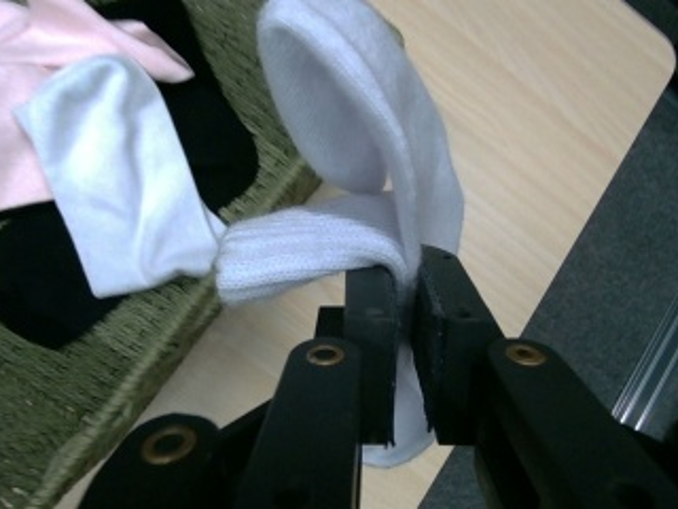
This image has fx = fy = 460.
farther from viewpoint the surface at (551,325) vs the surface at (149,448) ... The surface at (551,325).
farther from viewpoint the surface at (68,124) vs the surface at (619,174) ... The surface at (619,174).
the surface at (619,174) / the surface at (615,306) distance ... 0.313m.
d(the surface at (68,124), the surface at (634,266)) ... 1.159m.
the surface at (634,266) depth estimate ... 1.049m.
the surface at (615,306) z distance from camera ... 1.032m.
